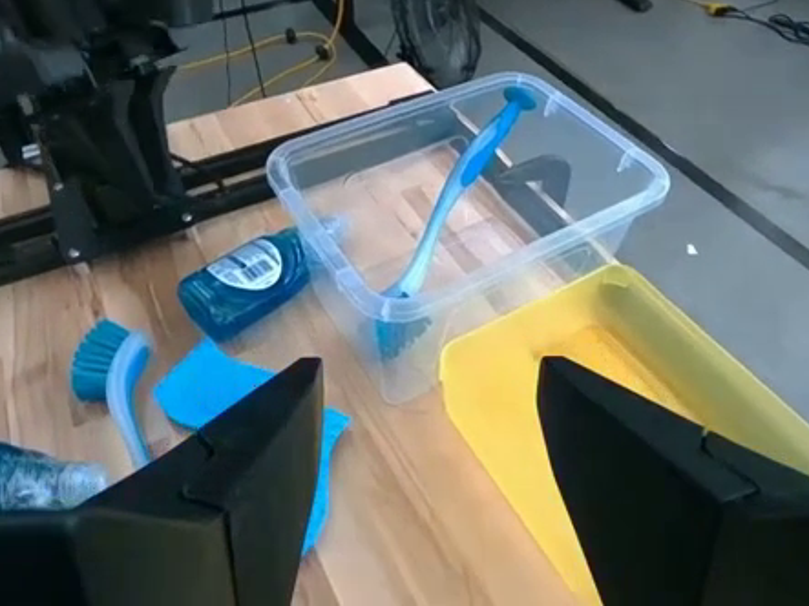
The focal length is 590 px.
Tell me how much farther the gripper must advance to line up with the yellow bin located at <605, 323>. Answer in a sentence. Answer: That'd be 35.7 centimeters.
find the forward offset of the blue dish brush located at <399, 334> from the fingertips along the approach axis
Tell me briefly. Answer: About 23.9 centimeters, forward only.
The yellow bin, relative to the gripper: left side or right side? Tell me briefly. Answer: Right.
